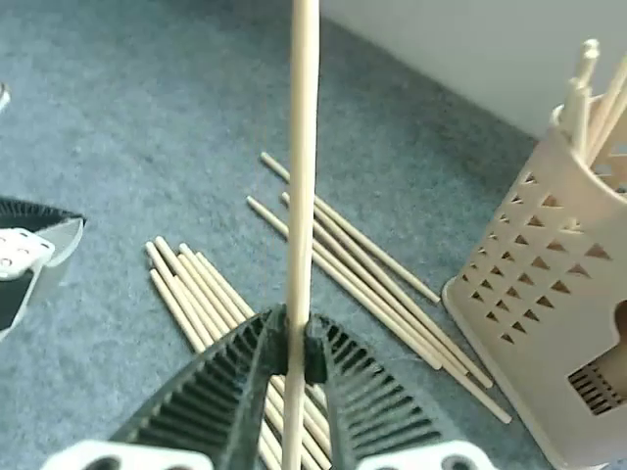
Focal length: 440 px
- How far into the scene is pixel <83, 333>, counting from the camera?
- Approximately 280 millimeters
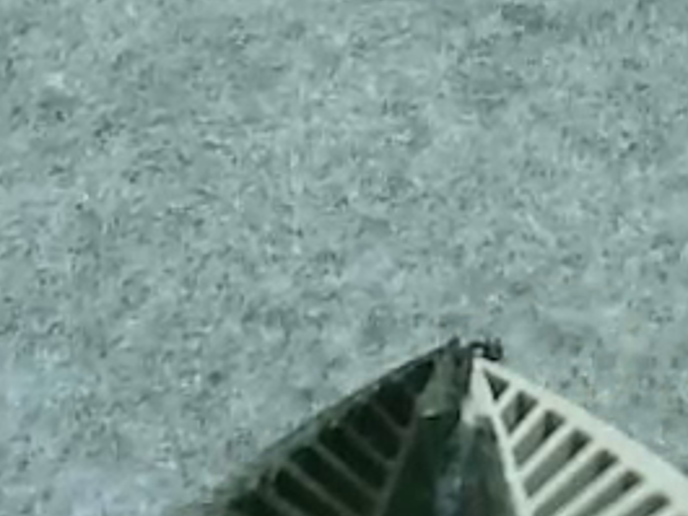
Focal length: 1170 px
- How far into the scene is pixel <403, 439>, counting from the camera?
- Approximately 116 millimeters
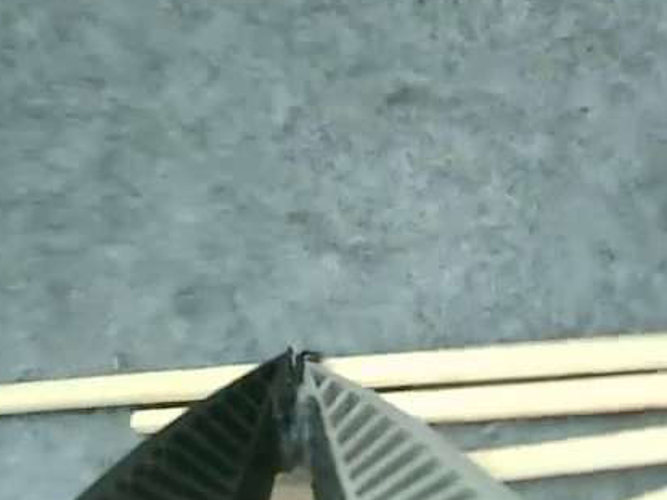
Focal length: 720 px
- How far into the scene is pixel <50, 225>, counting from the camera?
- Approximately 136 millimeters
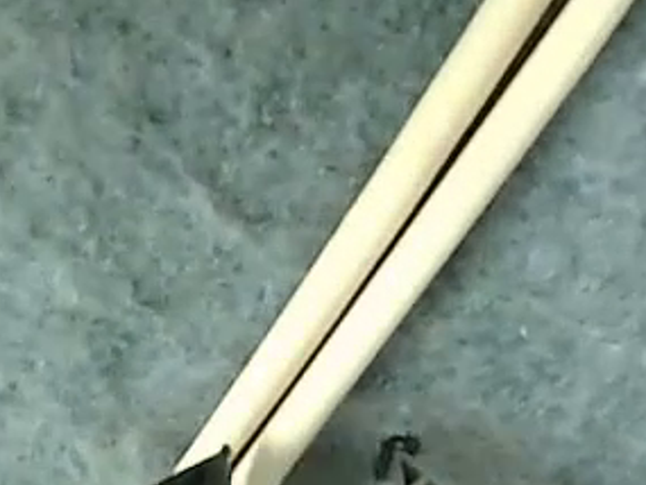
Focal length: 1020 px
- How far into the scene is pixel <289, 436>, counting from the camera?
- Approximately 124 millimeters
